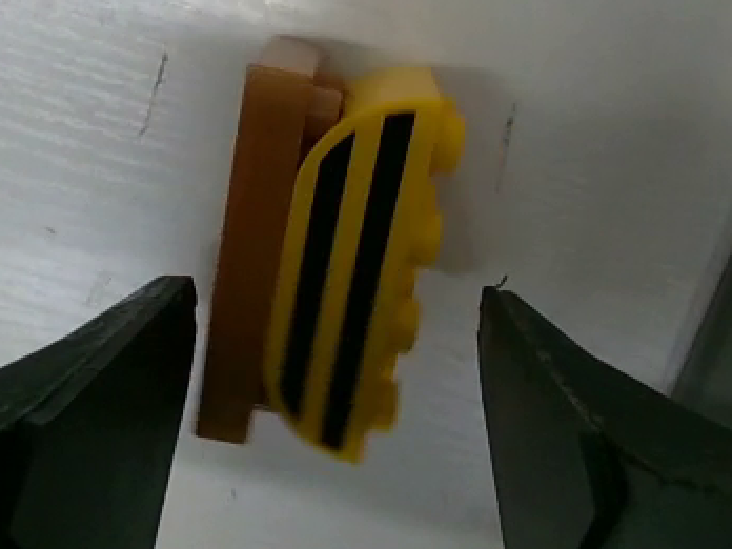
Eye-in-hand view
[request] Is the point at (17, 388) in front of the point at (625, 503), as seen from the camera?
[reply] no
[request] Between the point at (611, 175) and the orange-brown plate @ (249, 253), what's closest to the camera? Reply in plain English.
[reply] The orange-brown plate @ (249, 253), it seems.
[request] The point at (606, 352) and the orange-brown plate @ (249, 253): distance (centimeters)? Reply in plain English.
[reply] I get 8.3 cm.
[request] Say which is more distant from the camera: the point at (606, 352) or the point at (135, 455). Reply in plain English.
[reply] The point at (606, 352), it's more distant.
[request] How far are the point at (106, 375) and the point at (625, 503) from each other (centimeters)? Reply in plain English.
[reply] Just about 6.4 cm.
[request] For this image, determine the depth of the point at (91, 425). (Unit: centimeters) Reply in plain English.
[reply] About 9.9 cm.
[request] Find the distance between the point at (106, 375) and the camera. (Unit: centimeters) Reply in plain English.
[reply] Roughly 10.3 cm.
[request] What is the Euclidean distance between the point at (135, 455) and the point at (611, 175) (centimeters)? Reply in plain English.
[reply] About 9.8 cm.
